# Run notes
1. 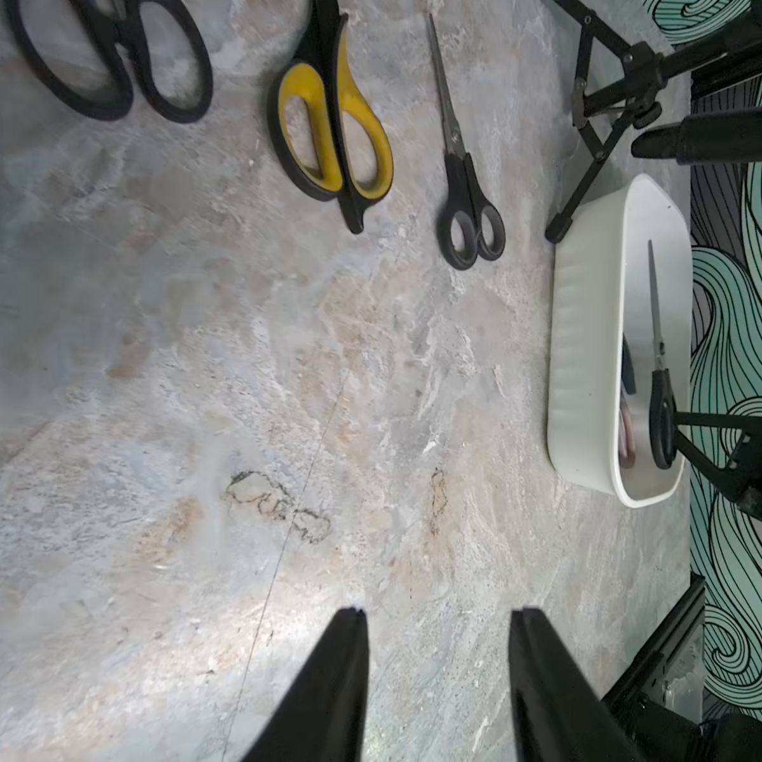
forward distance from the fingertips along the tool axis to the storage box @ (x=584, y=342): 25 centimetres
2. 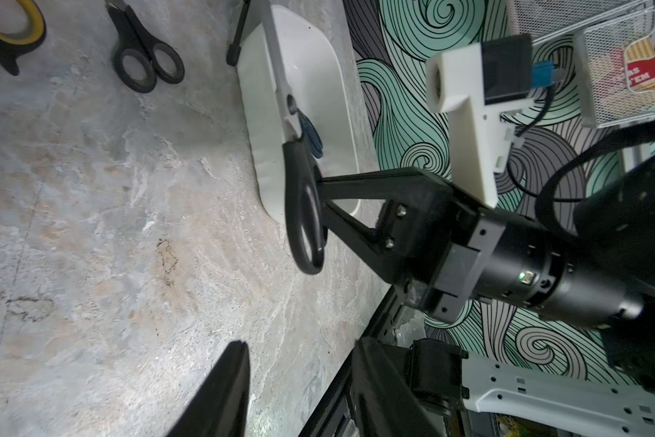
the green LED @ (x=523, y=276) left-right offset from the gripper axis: Right 13 centimetres
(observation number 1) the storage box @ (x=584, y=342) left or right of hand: Right
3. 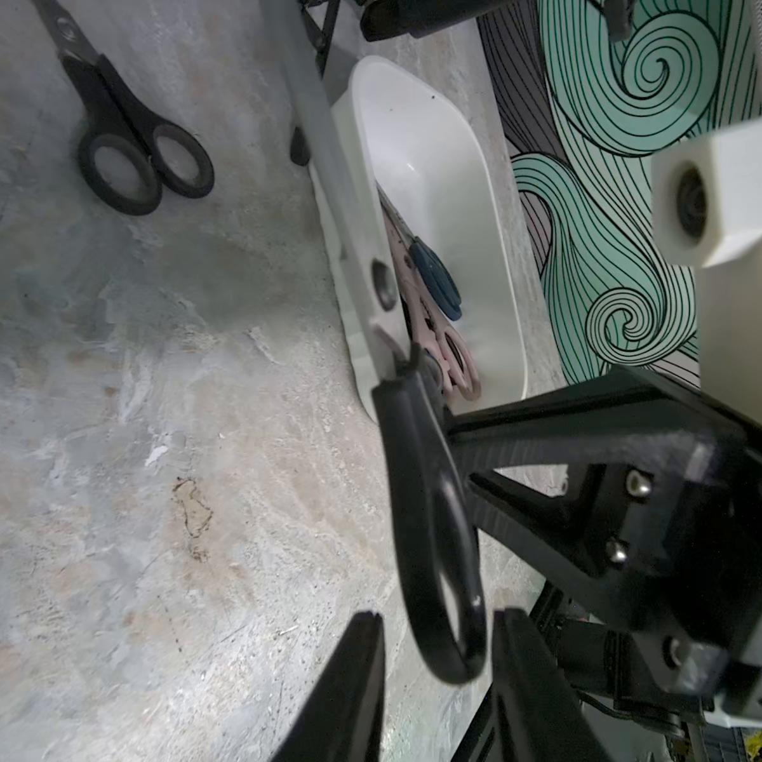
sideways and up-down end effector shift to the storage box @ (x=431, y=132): Left 1 centimetre; up 10 centimetres
